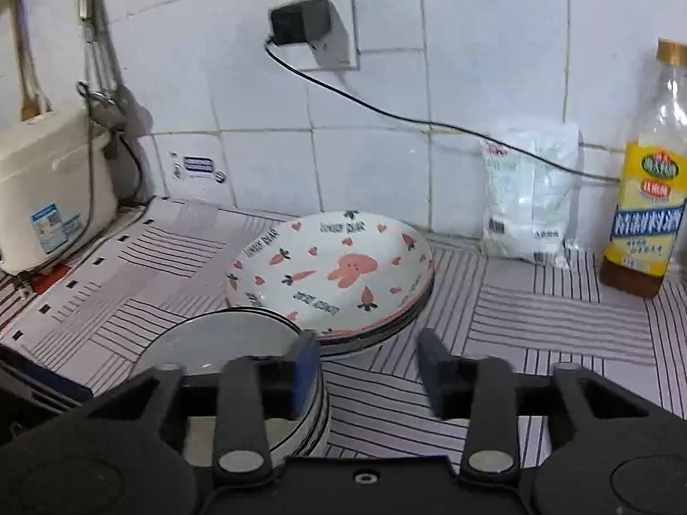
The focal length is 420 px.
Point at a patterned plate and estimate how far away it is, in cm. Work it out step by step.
Pixel: (347, 272)
Endpoints: (227, 295), (431, 257)
Apparent span = √((431 - 227)² + (295 - 257)²) = 208 px
Physical span ≈ 19.3 cm
Distance from the camera = focal length × physical span / apparent span = 420 × 19.3 / 208 = 39.0 cm
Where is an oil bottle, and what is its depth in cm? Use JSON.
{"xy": [665, 134], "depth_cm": 30.5}
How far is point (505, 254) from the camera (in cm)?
44.7
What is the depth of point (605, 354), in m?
0.32
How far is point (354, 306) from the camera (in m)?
0.38
